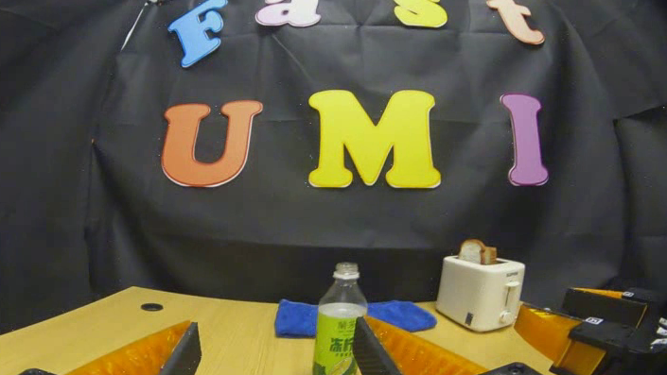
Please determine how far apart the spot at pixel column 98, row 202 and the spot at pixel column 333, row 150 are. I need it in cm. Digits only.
69.0
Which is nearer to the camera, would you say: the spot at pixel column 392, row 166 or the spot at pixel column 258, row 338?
spot at pixel column 258, row 338
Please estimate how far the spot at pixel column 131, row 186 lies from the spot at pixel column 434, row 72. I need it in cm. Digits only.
93.4
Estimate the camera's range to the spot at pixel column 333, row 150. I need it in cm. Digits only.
72.9
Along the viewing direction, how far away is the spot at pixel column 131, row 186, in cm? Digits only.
70.9
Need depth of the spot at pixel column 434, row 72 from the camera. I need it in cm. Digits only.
77.8
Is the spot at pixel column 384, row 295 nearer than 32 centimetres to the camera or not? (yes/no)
no
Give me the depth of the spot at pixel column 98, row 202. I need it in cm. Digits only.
68.3
